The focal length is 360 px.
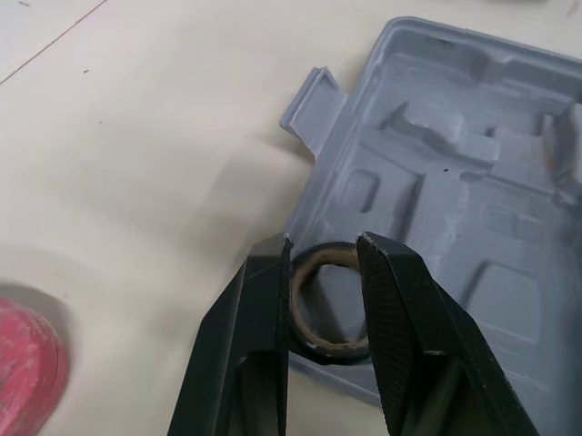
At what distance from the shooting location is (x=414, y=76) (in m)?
0.201

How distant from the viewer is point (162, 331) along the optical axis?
12.9 cm

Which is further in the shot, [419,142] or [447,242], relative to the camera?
[419,142]

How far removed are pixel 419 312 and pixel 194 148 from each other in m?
0.141

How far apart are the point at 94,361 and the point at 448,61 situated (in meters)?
0.227

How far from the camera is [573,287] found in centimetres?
13.4

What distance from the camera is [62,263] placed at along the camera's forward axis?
142 mm

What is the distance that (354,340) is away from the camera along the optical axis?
0.384 feet

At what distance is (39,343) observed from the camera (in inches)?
4.47

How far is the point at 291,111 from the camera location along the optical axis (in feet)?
0.481

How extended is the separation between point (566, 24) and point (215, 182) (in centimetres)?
25.8

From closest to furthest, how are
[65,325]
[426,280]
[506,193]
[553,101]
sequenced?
[426,280]
[65,325]
[506,193]
[553,101]

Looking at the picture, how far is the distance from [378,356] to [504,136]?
14.6 centimetres

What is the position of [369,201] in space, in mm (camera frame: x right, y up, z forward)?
(33, 7, 152)

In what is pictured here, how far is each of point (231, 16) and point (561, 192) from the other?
8.51 inches

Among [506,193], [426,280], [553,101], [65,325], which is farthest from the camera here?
[553,101]

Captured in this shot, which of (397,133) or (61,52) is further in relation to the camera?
(61,52)

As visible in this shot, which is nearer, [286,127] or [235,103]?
[286,127]

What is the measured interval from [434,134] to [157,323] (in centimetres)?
14.5

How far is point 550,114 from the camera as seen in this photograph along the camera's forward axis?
0.599ft

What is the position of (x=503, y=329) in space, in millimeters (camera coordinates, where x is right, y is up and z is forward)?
(75, -40, 125)

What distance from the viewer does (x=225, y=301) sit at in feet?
0.228

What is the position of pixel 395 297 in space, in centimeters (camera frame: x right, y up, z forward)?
(2.0, -1.6, 6.8)
